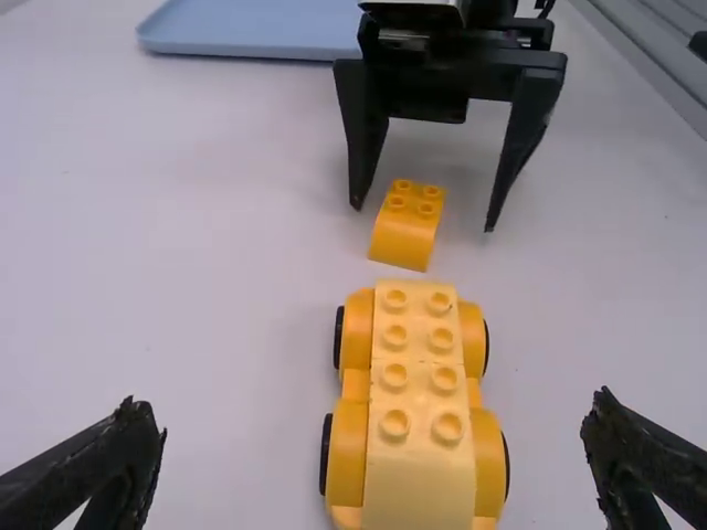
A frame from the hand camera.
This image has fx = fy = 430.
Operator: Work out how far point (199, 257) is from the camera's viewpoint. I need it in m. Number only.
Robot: 0.228
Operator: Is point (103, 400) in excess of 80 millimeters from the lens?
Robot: Yes
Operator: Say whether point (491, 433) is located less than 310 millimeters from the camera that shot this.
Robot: Yes
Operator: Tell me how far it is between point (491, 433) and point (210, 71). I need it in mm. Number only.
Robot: 381
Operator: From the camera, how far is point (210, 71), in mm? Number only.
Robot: 384
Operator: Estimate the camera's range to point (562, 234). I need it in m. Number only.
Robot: 0.256
